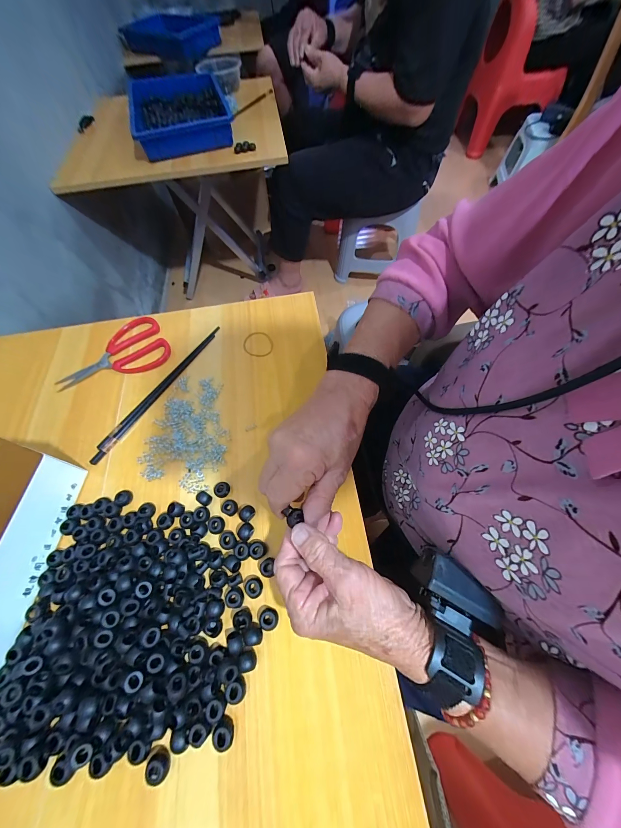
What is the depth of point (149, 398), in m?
0.40
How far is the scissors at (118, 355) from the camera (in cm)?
42.5
